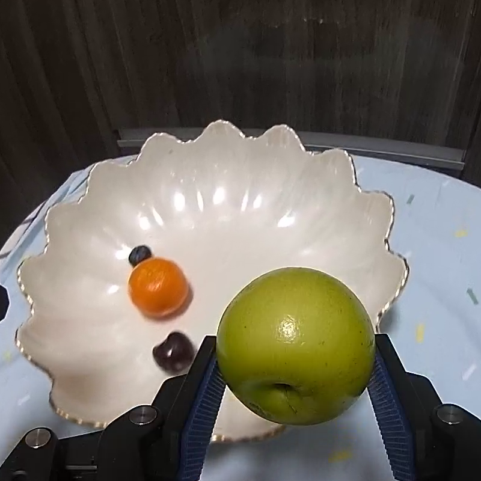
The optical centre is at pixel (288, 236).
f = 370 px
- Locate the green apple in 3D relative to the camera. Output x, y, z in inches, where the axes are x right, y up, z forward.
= [0.0, -0.9, 3.5]
